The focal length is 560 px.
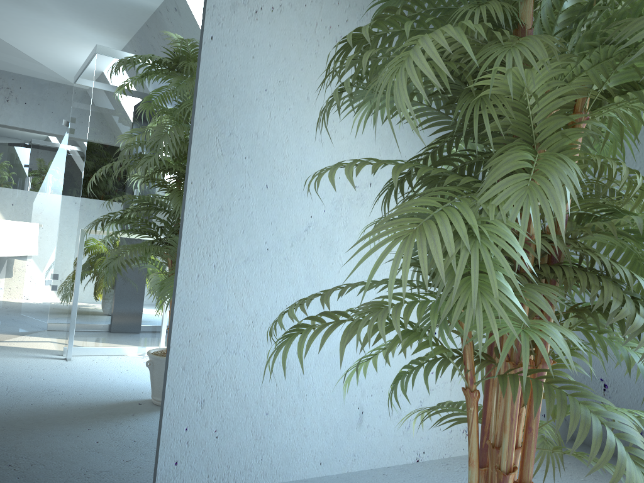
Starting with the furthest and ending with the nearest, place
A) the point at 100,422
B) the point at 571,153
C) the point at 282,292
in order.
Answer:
1. the point at 282,292
2. the point at 100,422
3. the point at 571,153

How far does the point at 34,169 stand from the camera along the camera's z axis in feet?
5.31

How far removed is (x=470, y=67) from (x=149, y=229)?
1.17 metres

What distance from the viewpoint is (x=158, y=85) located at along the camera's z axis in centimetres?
180

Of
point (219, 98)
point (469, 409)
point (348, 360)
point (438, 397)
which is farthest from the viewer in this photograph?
point (438, 397)

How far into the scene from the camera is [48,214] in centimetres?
164

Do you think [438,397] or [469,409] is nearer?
[469,409]

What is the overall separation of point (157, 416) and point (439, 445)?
1295 millimetres

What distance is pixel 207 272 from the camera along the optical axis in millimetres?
1889

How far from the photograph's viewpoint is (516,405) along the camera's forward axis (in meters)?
1.08

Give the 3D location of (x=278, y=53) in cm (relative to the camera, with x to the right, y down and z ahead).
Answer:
(-15, -67, 200)

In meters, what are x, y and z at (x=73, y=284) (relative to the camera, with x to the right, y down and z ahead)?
(-0.75, 0.13, 1.68)

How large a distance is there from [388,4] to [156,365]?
130 cm

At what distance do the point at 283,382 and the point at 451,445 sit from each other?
96 centimetres

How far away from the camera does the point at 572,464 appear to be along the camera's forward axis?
2594 mm

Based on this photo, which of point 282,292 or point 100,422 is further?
point 282,292

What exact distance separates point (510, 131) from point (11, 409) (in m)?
1.53

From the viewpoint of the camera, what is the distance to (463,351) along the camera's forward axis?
113cm

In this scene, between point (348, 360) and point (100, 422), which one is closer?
point (100, 422)

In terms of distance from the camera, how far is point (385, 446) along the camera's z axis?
2.32 m

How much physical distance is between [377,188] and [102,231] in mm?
1060

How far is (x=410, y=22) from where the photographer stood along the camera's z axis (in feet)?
3.40

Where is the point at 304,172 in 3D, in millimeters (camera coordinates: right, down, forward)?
(-67, -256, 2071)
